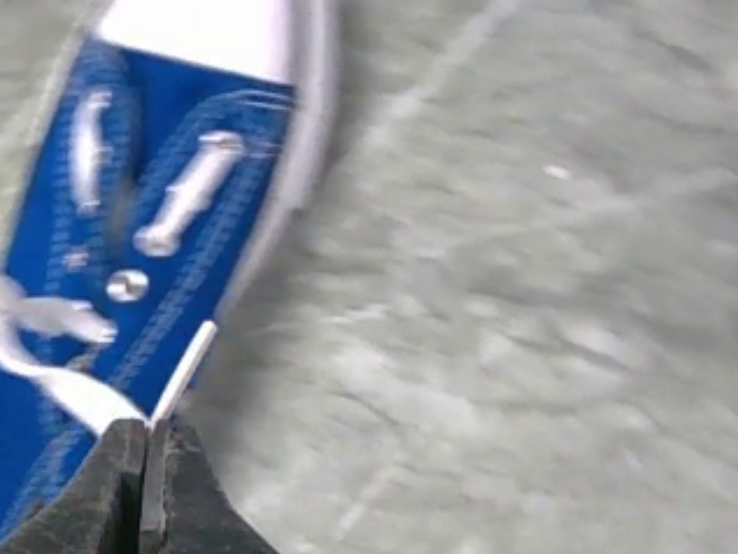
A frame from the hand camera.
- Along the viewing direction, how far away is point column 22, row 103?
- 0.354 metres
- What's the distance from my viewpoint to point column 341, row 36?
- 0.336 metres
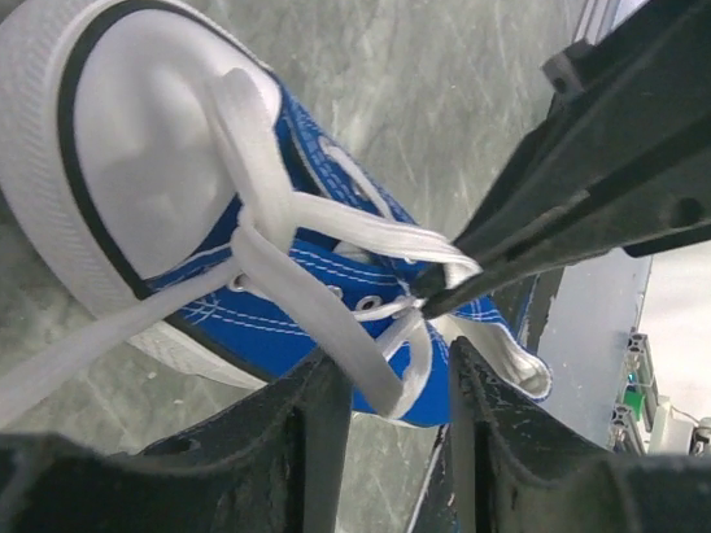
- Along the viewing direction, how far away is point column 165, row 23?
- 0.141 metres
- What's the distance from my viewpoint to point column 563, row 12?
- 0.461 metres
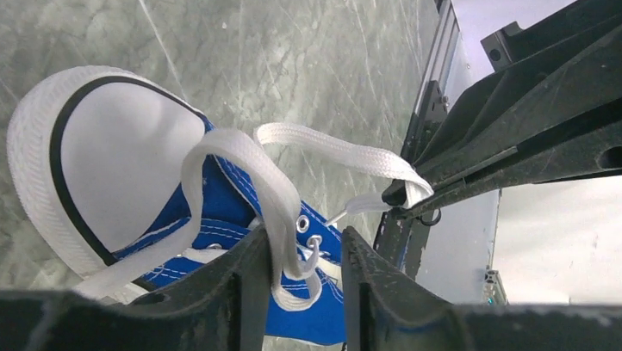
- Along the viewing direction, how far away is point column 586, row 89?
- 0.118 metres
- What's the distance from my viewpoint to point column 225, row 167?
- 0.170 metres
